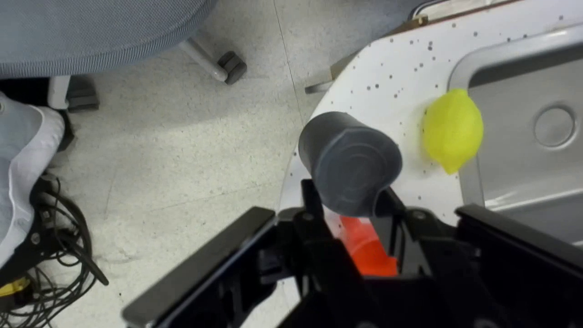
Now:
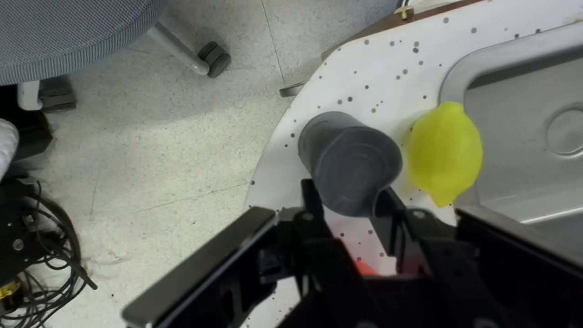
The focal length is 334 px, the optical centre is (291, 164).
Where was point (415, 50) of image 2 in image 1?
[429, 48]
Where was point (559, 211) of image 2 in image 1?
[547, 194]
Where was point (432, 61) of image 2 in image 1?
[443, 57]
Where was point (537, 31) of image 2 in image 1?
[524, 36]
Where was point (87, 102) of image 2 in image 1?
[109, 104]
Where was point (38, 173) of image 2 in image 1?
[57, 171]
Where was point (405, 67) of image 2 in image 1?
[421, 61]
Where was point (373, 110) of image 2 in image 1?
[395, 95]
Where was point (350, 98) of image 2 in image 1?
[376, 85]
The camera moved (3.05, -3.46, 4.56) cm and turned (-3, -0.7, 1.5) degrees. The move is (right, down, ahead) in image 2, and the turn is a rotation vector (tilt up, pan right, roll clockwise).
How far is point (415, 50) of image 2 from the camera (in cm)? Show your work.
Match in image 1: (429, 48)
Lens distortion: small
Without the rotation = (429, 48) rotated by (3, 0.7, -1.5) degrees = (433, 24)
Parallax in y = 24 - 50 = -26 px
Pixels from centre = 24 - 164 = -140 px
Depth = (focal length · move down - pixels from centre · move ahead) / parallax = (334 · (-3.46) - (-140) · 4.56) / (-26) = (-1155.64 - (-638.4)) / (-26) = -517.24 / (-26) = 19.9 cm
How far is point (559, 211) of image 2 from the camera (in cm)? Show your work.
Match in image 1: (547, 194)
Lens distortion: small
Without the rotation = (547, 194) rotated by (3, 0.7, -1.5) degrees = (553, 170)
Parallax in y = 170 - 211 = -41 px
Pixels from centre = 170 - 164 = 6 px
Depth = (focal length · move down - pixels from centre · move ahead) / parallax = (334 · (-3.46) - 6 · 4.56) / (-41) = (-1155.64 - 27.36) / (-41) = -1183 / (-41) = 28.9 cm
